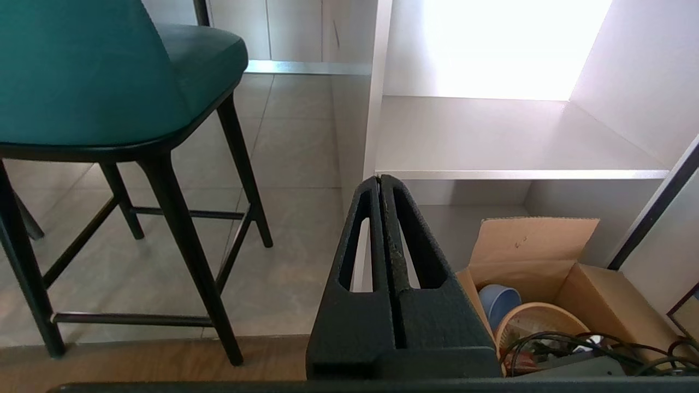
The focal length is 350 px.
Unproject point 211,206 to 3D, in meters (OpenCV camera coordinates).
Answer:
(-0.511, 0.031, 1.254)

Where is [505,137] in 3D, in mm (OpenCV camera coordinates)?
(307, -123, 715)

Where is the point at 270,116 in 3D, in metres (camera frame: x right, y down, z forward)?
(-0.434, -0.423, 1.832)

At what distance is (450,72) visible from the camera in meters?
0.849

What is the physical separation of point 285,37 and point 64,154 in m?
1.942

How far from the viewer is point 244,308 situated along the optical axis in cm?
92.2

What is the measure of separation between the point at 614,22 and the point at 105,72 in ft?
3.143

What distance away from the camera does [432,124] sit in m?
0.744

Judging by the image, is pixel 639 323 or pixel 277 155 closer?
pixel 639 323

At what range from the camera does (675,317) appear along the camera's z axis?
0.677 metres

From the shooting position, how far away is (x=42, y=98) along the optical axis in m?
0.400

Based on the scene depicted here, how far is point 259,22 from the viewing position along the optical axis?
2.100 meters

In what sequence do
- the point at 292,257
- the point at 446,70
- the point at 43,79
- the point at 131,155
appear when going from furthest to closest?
1. the point at 292,257
2. the point at 446,70
3. the point at 131,155
4. the point at 43,79

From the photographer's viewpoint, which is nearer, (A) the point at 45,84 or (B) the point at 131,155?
(A) the point at 45,84

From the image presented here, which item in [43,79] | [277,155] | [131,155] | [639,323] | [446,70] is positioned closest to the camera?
[43,79]

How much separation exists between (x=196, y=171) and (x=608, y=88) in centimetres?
136.5

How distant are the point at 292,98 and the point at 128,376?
1586 millimetres

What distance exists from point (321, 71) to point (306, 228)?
4.869 ft

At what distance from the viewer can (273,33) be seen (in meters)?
2.142

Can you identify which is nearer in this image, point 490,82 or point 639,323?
point 639,323

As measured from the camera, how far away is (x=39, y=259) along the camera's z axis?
101.3 centimetres

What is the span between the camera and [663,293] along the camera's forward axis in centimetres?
70.0

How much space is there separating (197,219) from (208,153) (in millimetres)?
437
